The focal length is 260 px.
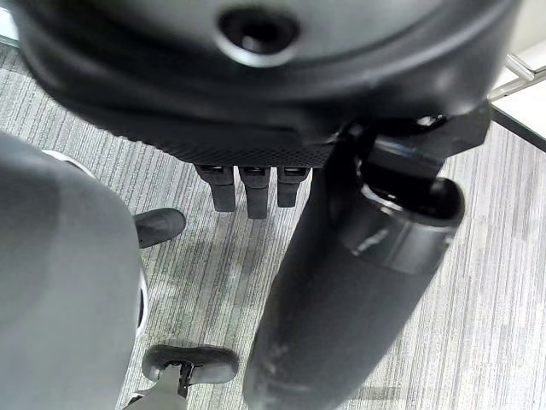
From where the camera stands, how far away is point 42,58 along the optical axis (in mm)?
48

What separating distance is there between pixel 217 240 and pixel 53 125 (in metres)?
0.377

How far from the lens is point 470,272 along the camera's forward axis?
749 mm

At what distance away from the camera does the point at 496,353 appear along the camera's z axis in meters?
0.760

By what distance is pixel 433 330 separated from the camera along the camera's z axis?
0.703 meters

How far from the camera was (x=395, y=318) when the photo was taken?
2.54 inches

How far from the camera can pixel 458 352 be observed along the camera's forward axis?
721 mm

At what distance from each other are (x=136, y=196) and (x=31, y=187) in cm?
39.3

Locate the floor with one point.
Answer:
(478, 255)

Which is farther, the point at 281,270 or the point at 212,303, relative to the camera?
the point at 212,303

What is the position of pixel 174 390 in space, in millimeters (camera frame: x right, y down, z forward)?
(-183, 290, 426)

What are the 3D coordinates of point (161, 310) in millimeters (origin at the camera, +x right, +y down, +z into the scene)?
(-252, 194, 525)

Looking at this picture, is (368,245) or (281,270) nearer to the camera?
(368,245)

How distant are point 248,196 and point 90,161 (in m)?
0.487

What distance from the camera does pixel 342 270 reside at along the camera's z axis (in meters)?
0.061

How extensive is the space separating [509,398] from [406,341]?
1.422 ft

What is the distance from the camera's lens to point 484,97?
0.193ft

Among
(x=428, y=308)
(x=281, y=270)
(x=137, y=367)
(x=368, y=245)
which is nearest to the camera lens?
(x=368, y=245)
